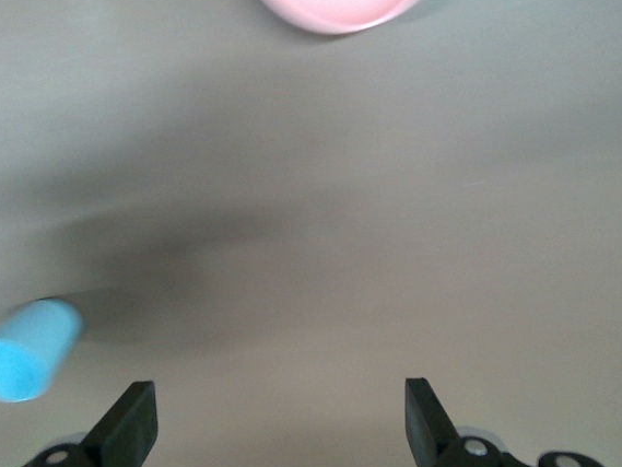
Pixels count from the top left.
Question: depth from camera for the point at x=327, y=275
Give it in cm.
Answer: roughly 43.9 cm

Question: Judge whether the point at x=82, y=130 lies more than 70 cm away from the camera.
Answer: nope

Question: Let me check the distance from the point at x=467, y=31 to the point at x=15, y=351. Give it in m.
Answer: roughly 0.488 m

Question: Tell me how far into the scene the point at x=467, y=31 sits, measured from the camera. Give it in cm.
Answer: roughly 33.4 cm

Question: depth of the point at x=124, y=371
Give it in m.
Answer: roughly 0.508 m

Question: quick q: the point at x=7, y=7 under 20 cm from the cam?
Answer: nope

